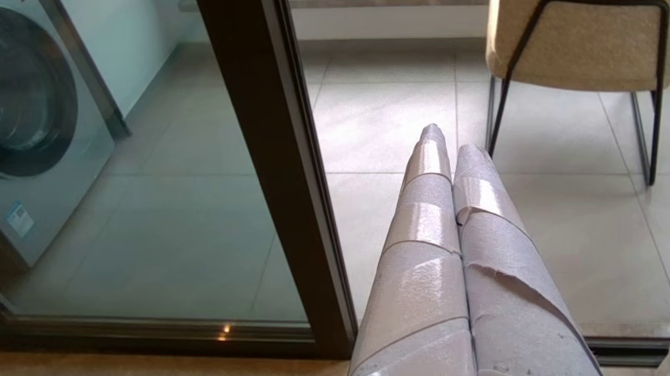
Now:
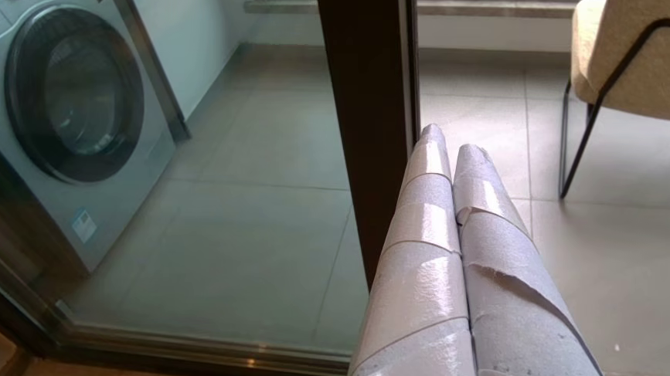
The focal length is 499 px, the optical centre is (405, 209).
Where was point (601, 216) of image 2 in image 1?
[524, 184]
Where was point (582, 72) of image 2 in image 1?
[493, 49]
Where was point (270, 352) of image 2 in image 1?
[210, 324]
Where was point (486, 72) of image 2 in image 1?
[418, 58]
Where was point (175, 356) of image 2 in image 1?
[117, 334]
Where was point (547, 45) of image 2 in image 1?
[474, 31]
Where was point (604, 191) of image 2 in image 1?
[527, 161]
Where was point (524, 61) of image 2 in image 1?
[454, 46]
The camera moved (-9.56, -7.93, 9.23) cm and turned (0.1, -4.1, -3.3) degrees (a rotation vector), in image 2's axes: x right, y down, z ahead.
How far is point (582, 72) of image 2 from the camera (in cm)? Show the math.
Match in image 1: (493, 49)
Lens distortion: small
Without the rotation = (493, 49) rotated by (-0.1, 4.1, 3.3) degrees = (540, 54)
Disparity in x = 540 - 582 = -42 px
Pixels from centre = 540 - 405 = 135 px
Depth = (focal length × move right - pixels from centre × move ahead) / disparity = (499 × (-9.56) - 135 × 9.23) / (-42) = (-4770.44 - 1246.05) / (-42) = -6016.49 / (-42) = 143.2 cm
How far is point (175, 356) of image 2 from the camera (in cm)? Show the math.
Match in image 1: (117, 334)
Lens distortion: small
Without the rotation = (117, 334) rotated by (-0.1, 4.1, 3.3) degrees = (156, 315)
Disparity in y = 315 - 356 = -41 px
Pixels from centre = 315 - 209 = 106 px
Depth = (focal length × move down - pixels from centre × move ahead) / disparity = (499 × (-7.93) - 106 × 9.23) / (-41) = (-3957.07 - 978.38) / (-41) = -4935.45 / (-41) = 120.4 cm
